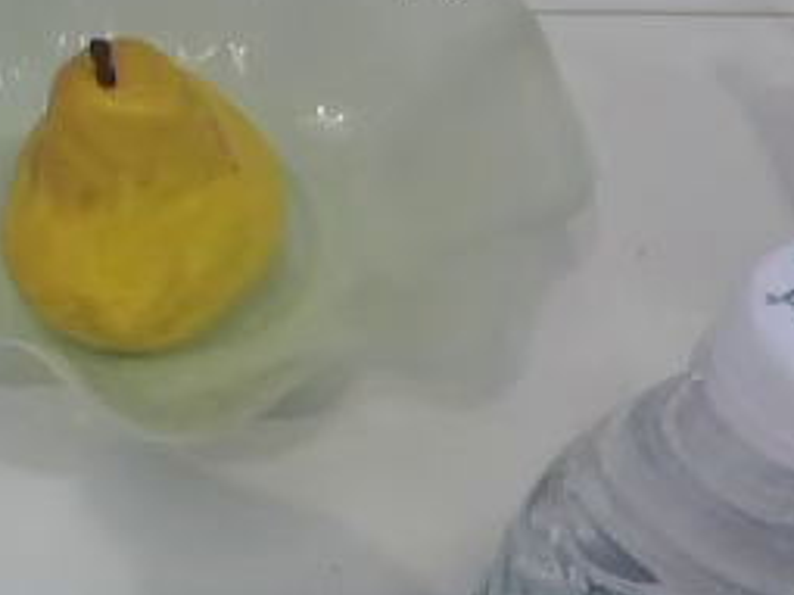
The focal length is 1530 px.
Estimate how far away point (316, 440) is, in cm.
40.6
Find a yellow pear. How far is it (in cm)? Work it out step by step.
Position in the image: (141, 204)
Edges: (80, 344), (209, 85)
Size in the image = sqrt((209 - 80)^2 + (344 - 85)^2) = 289 px
True size: about 7.1 cm
Distance from the camera = focal length * true size / size in the image = 1530 * 7.1 / 289 = 37.6 cm
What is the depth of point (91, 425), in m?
0.398
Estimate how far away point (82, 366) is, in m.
0.395
